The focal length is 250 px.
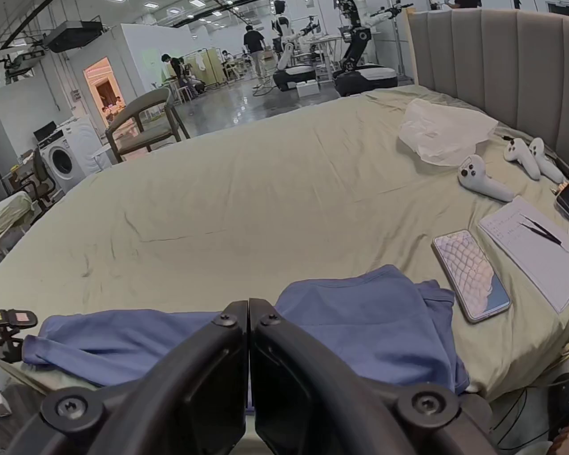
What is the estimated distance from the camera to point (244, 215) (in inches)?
21.15

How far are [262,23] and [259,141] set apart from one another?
7.571 metres

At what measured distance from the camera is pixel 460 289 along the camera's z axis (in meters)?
0.292

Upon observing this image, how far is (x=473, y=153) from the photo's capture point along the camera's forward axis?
46.8 centimetres

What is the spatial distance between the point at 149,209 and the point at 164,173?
0.249 m

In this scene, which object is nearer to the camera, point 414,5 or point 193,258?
point 193,258

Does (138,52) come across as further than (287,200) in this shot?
Yes

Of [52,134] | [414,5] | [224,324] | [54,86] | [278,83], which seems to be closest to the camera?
[224,324]

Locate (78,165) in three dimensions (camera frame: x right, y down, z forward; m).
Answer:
(-2.473, -0.675, 2.286)

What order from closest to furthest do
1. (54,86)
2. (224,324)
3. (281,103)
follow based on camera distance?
1. (224,324)
2. (281,103)
3. (54,86)

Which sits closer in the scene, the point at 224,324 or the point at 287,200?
the point at 224,324

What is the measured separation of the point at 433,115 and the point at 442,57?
48.0 cm

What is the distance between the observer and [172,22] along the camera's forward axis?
5500mm

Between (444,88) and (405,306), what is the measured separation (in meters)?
0.981

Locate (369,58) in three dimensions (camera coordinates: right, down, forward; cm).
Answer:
(157.8, -284.6, 357.9)

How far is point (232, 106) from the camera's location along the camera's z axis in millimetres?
3945

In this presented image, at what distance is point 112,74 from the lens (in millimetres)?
5236

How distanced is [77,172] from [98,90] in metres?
5.705

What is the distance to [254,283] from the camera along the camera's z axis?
39.3 centimetres

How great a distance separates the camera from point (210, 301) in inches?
14.90

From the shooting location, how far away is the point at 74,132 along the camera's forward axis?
2157mm

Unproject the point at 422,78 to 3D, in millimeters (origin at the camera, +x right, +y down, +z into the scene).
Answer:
(671, -657, 931)

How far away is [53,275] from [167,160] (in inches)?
25.72
